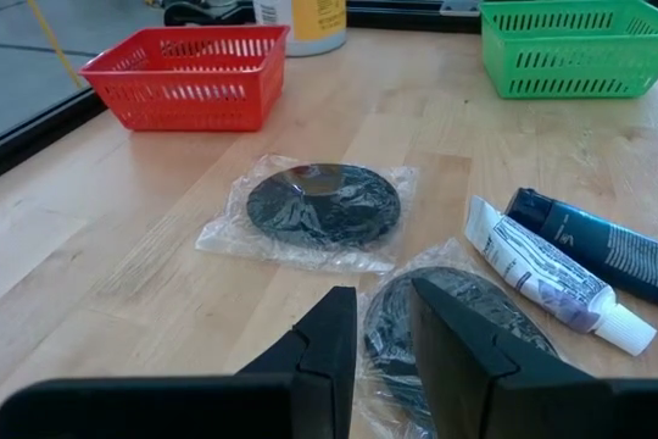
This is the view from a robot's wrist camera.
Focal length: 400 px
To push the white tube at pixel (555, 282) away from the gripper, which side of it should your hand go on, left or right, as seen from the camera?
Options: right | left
left
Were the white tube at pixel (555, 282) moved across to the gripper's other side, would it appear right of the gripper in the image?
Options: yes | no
no
